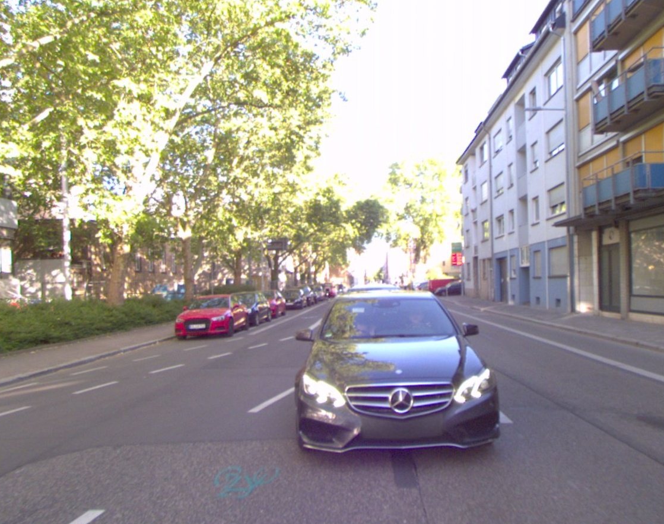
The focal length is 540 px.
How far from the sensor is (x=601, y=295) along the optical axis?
64.5ft

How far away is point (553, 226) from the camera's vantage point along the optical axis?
24873 mm

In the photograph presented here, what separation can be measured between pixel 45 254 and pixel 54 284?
5.99m

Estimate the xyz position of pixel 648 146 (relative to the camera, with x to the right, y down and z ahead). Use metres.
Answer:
(9.88, -3.54, 16.35)

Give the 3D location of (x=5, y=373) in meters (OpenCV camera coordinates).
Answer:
(-6.72, 2.37, 11.61)

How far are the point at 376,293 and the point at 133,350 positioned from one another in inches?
290

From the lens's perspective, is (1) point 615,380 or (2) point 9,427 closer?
(2) point 9,427

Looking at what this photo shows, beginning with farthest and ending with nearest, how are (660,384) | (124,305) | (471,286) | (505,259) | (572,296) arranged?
1. (471,286)
2. (505,259)
3. (572,296)
4. (124,305)
5. (660,384)

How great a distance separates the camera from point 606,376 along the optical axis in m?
9.03

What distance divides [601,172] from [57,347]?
752 inches

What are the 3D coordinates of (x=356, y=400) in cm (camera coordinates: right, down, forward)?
(23, 113, 433)

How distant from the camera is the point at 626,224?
17.6 meters

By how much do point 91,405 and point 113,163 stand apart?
11.2 m

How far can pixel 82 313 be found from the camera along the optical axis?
18.5 m

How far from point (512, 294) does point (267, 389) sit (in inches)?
1040

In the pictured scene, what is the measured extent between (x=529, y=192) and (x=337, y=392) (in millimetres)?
26972

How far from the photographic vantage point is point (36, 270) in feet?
144

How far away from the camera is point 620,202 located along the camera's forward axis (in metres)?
15.3

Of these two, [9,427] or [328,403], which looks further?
[9,427]

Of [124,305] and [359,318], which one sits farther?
[124,305]

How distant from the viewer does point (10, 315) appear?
51.8ft

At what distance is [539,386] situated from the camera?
8.30 metres

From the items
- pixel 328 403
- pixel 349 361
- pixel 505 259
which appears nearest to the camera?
pixel 328 403
